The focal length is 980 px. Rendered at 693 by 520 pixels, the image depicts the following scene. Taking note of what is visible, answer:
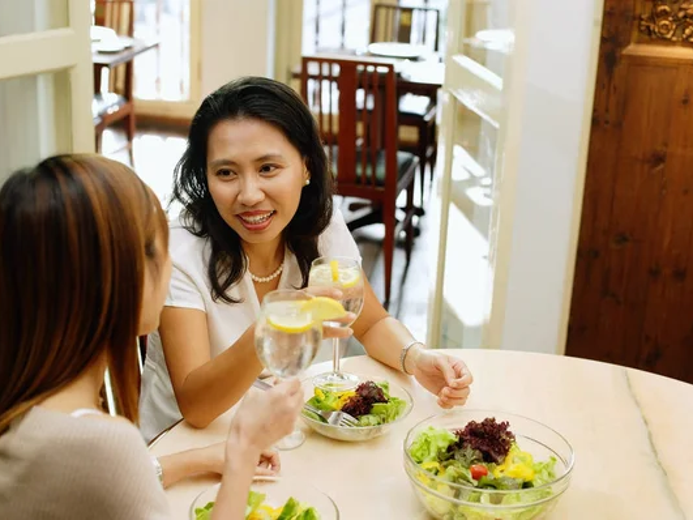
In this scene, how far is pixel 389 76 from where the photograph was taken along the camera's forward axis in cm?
424

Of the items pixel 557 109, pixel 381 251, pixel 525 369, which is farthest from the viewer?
pixel 381 251

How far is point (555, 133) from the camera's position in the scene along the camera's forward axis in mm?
2755

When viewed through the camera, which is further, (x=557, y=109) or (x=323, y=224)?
(x=557, y=109)

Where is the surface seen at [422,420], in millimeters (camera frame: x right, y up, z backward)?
(123, -259, -1592)

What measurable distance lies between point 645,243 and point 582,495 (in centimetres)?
169

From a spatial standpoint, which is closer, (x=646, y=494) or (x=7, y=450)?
(x=7, y=450)

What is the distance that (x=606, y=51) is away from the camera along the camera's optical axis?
2.74 meters

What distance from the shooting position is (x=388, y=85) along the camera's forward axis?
4.28 meters

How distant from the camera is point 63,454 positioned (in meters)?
1.02

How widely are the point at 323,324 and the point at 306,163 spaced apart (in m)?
0.64

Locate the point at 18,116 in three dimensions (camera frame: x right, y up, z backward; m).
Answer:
(-0.85, 0.37, -2.54)

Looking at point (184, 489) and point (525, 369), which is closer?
point (184, 489)

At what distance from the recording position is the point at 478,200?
3.01 meters

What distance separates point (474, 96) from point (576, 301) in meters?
0.71

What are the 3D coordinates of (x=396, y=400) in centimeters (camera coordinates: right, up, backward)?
(8, -23, -159)

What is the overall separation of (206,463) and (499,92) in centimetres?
157

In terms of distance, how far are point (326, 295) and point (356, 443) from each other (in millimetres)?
263

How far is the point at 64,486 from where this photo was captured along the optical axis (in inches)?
40.4

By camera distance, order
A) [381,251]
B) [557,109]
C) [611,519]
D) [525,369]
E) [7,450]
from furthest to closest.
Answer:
[381,251] > [557,109] > [525,369] > [611,519] > [7,450]

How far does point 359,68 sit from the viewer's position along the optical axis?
199 inches

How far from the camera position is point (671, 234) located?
291 cm

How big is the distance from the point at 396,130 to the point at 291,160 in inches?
101
